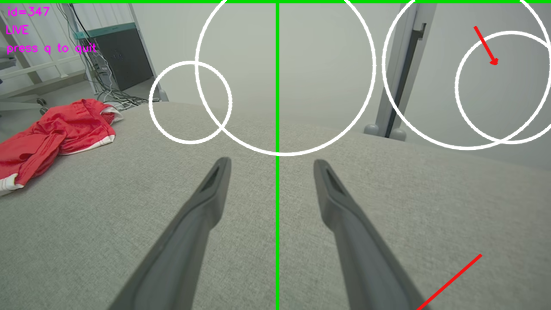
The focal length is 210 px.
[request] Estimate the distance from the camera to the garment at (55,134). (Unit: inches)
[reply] 14.0 inches
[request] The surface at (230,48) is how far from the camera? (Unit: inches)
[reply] 28.3 inches
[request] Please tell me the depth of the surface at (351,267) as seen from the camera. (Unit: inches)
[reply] 2.6 inches
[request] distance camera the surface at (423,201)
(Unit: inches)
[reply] 8.5 inches
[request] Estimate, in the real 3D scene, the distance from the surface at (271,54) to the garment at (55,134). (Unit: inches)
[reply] 21.8 inches
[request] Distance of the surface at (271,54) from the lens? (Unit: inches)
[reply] 25.7 inches
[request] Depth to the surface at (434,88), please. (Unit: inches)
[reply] 19.2 inches
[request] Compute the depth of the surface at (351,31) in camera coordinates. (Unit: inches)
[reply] 20.3 inches
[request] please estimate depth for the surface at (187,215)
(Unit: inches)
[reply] 2.8 inches
